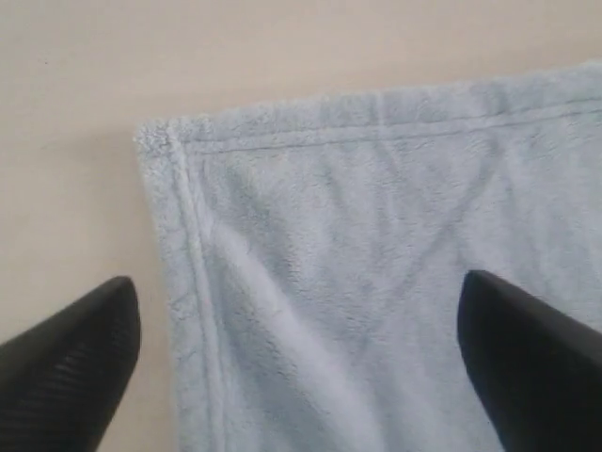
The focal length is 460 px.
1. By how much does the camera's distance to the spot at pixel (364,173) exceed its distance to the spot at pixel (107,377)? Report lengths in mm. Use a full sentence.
The distance from the camera to the spot at pixel (364,173) exceeds that to the spot at pixel (107,377) by 129mm.
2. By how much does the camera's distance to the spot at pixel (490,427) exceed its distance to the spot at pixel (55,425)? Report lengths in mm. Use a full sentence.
The distance from the camera to the spot at pixel (490,427) exceeds that to the spot at pixel (55,425) by 131mm.
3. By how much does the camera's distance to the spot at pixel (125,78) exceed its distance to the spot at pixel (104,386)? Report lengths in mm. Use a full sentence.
The distance from the camera to the spot at pixel (125,78) exceeds that to the spot at pixel (104,386) by 138mm.
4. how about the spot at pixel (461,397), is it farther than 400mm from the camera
No.
